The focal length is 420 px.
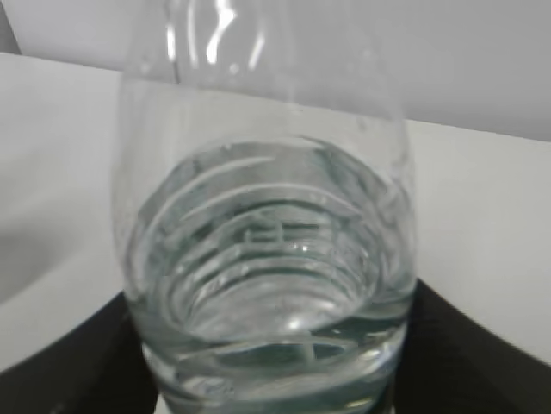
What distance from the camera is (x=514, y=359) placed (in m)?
0.071

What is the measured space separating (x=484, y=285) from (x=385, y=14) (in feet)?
0.729

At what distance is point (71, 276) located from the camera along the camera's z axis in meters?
0.230

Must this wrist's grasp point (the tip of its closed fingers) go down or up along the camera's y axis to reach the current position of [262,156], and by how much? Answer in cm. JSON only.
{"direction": "up", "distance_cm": 5.3}

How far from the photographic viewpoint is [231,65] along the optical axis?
0.419 metres

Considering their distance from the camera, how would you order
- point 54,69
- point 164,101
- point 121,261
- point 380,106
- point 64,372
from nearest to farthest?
point 64,372 → point 121,261 → point 380,106 → point 164,101 → point 54,69

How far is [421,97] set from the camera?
0.349 metres

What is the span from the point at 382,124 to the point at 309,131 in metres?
0.060

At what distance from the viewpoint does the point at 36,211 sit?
28.4 centimetres

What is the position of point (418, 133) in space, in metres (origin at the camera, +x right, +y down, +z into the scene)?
(0.110, -0.045, 0.330)

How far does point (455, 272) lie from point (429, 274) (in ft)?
0.042

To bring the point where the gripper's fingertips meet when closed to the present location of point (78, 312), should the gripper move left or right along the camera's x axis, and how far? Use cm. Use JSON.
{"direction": "left", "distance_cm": 9.6}

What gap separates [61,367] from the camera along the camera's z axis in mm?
71

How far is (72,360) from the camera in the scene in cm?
7.3

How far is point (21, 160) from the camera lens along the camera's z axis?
0.346m

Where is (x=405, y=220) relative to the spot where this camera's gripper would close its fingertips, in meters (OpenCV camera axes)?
(0.075, -0.009, 0.123)

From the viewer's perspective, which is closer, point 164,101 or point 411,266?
point 411,266

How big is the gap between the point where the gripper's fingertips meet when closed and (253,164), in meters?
0.203

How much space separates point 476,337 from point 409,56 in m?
0.299

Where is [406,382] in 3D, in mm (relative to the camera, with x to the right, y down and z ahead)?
(28, 42, 94)

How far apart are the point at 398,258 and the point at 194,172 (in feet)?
0.542

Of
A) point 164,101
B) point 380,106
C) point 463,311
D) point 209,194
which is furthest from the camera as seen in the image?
point 164,101

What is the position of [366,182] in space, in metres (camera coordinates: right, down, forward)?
(0.059, -0.006, 0.282)

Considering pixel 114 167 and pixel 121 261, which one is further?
pixel 114 167

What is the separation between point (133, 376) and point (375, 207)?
0.639 ft

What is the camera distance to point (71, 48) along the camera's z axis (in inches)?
21.96

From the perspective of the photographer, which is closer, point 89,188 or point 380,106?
point 89,188
